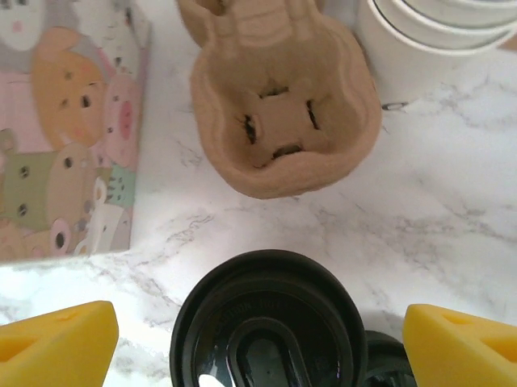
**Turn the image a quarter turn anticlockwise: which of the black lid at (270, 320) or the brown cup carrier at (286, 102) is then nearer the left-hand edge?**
the brown cup carrier

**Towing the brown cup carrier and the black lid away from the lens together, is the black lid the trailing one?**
yes

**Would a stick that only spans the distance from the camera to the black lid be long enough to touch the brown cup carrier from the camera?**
no

